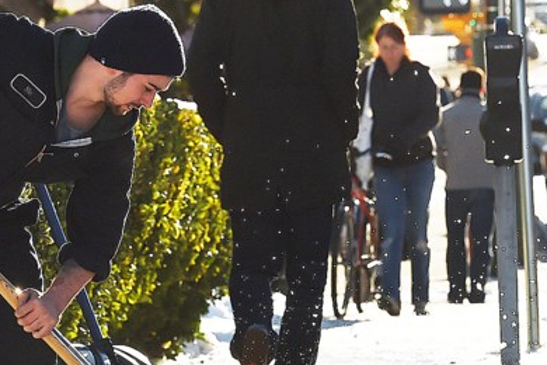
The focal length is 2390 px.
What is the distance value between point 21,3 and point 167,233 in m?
20.2

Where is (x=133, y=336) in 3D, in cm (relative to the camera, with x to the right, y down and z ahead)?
(-64, 71, 1101)

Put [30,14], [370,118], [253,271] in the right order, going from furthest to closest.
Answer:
[30,14], [370,118], [253,271]

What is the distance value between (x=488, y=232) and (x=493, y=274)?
3137 mm

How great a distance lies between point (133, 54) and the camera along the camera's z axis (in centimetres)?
607

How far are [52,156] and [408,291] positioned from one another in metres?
12.8

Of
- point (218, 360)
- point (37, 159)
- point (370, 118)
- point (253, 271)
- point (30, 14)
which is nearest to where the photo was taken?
point (37, 159)

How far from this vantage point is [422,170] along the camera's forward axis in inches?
606

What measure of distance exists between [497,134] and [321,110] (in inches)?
27.4

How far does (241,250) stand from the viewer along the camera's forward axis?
9273mm

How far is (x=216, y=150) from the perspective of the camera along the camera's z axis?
1278 cm

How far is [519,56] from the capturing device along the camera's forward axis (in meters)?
9.13

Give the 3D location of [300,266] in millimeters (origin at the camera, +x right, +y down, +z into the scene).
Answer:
(105, 320, 9198)

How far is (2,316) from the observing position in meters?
6.36

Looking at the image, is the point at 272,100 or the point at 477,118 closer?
the point at 272,100

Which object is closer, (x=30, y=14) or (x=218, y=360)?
(x=218, y=360)

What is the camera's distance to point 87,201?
6335 millimetres

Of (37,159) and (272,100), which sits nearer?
(37,159)

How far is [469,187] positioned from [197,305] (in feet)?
19.9

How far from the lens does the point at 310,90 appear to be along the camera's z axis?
9277mm

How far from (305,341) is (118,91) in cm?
318

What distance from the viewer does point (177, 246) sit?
36.5 feet

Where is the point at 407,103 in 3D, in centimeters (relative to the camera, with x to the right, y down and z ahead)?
(85, -50, 1519)
